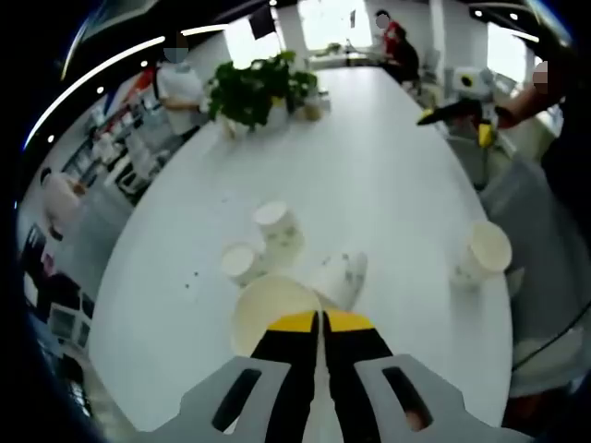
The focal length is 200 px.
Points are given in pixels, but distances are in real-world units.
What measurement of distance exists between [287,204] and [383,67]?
9.228 ft

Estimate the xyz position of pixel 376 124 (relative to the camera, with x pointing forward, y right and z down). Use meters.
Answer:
(0.554, 0.192, -0.331)

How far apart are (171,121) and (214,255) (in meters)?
1.279

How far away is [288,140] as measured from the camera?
56.9cm

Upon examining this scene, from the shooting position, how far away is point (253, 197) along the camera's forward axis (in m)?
0.436

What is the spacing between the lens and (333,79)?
1.036 metres

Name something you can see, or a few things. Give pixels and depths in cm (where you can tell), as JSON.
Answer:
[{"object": "tipped cup", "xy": [340, 277]}, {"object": "lone cup", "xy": [478, 254], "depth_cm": 17.1}, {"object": "white counter", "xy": [388, 185], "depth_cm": 38.7}]

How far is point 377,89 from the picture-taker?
2.603 feet

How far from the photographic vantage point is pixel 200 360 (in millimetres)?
234

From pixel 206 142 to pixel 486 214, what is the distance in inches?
41.40

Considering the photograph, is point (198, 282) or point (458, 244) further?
point (198, 282)

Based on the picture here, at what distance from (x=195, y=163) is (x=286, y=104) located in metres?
0.420

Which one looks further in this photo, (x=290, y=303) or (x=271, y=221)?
(x=271, y=221)

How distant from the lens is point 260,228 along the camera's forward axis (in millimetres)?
284

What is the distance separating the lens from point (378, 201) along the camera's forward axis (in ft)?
1.197

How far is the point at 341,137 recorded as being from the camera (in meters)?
0.531

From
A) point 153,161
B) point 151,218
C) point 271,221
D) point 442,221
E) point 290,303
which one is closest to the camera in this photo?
point 290,303

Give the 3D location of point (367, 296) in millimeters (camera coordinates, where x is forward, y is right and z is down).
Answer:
(266, 73, 101)
